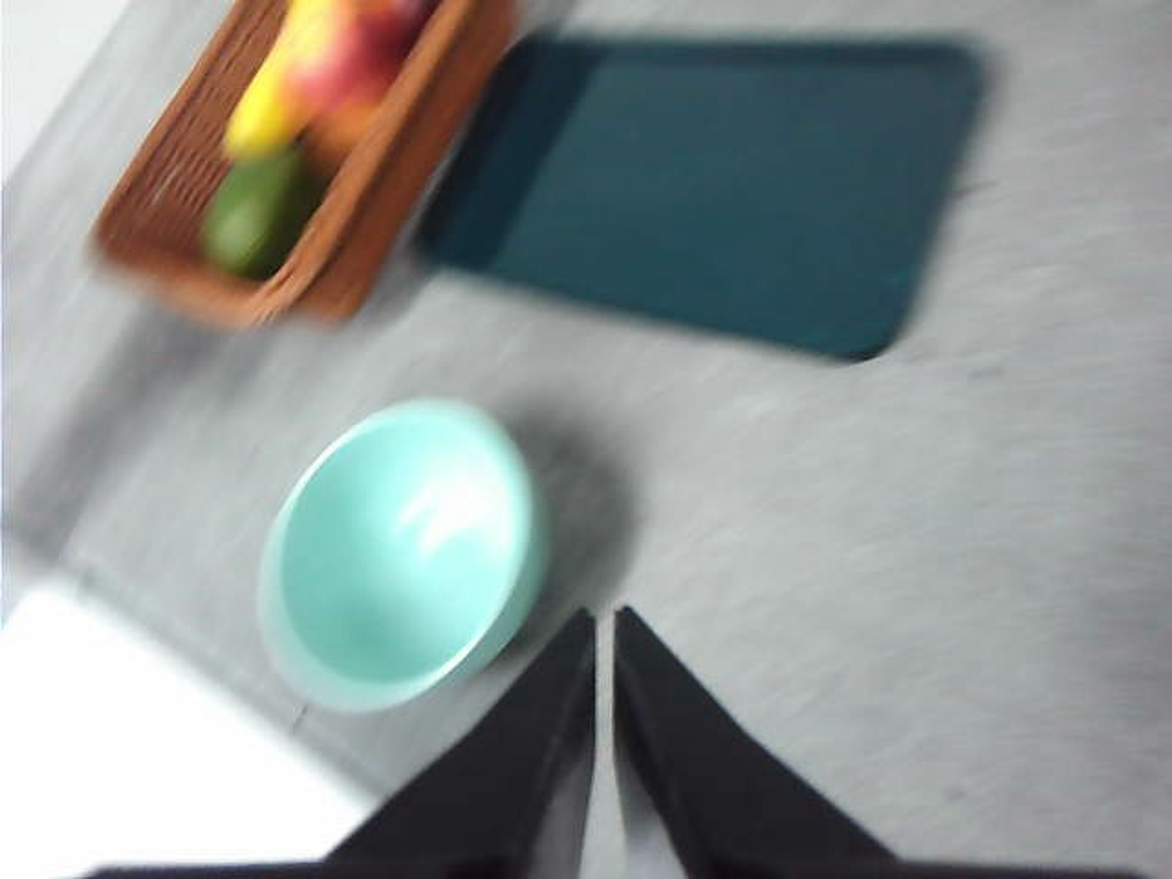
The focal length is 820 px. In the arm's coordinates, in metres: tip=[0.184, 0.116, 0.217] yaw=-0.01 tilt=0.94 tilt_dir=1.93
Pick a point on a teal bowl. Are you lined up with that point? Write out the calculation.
Teal bowl: pixel (400, 552)
Spot straight below the gripper: (854, 772)
Error right in the image ≈ -0.188 m
Error up in the image ≈ 0.098 m
Image right, in the arm's axes = (cos(yaw), sin(yaw)) = (cos(-0.01), sin(-0.01)) = (1.000, -0.010)
Image up, in the arm's axes = (-sin(yaw), cos(yaw)) = (0.010, 1.000)
Move = error right × image right + error up × image up = -0.188 × (1.000, -0.010) + 0.098 × (0.010, 1.000) = (-0.187, 0.100) m
Target = tip + move = (0.184, 0.116) + (-0.187, 0.100) = (-0.003, 0.216) m
Length of the move = √((-0.187)² + 0.100²) = 0.212 m
Lined up (within 0.02 m)? 0.212 ≥ 0.02, so no
